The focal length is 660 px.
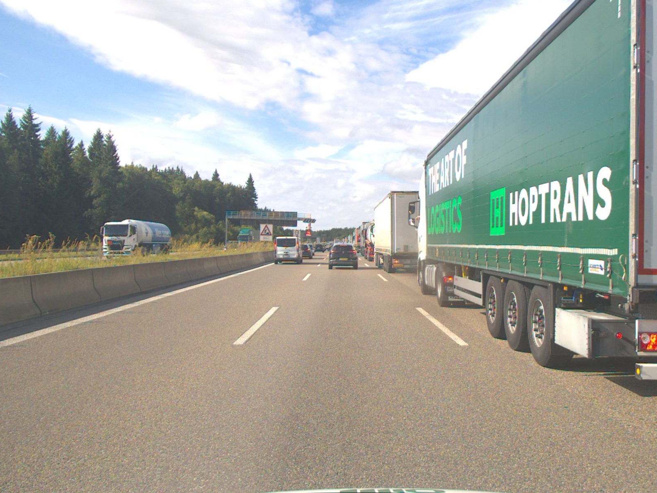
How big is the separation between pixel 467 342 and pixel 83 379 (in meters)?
5.65

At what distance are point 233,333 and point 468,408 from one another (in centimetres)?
619

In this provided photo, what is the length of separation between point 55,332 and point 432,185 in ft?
33.9

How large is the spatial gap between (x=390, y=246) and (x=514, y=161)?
76.9 ft

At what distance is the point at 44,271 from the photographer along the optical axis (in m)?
16.1

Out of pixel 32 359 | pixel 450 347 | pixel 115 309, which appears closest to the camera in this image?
pixel 32 359

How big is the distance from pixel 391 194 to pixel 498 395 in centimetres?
2591

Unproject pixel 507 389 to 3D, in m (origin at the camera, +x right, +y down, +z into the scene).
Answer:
(1.90, 1.45, 6.97)

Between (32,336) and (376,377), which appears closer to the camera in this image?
(376,377)

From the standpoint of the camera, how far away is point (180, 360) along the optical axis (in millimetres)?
8919

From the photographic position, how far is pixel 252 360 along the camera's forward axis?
8.94 metres

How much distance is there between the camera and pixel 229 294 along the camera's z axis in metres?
20.2

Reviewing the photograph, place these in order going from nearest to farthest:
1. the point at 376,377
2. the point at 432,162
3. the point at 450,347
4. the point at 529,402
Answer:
the point at 529,402 < the point at 376,377 < the point at 450,347 < the point at 432,162

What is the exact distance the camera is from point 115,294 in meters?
18.8

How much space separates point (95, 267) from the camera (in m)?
18.7

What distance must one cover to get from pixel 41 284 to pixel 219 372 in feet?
27.2

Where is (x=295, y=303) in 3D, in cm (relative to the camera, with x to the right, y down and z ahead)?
(-87, 142, 1750)

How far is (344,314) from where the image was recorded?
14.8 metres

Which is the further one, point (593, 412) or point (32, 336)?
point (32, 336)

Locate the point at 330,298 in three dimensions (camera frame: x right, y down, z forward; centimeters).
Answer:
(5, 142, 1889)

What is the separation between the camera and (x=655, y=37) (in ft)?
16.8

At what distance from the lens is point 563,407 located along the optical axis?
6.05m

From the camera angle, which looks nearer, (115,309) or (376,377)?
(376,377)
